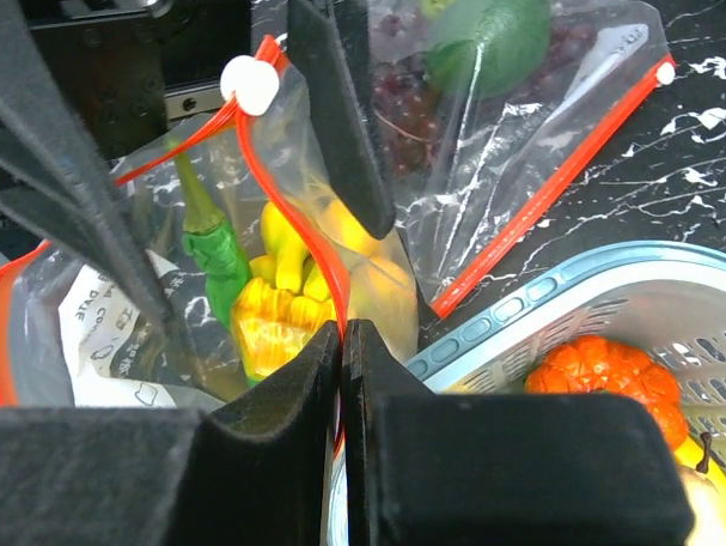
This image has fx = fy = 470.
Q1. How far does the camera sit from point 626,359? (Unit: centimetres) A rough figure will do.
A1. 25 cm

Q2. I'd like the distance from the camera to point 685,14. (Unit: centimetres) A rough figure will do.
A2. 36 cm

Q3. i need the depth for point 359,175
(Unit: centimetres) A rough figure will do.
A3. 16 cm

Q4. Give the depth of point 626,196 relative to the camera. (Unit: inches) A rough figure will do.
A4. 14 in

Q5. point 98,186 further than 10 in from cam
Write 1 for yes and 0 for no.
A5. 0

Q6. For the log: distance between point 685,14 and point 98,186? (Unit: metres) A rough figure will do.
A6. 0.44 m

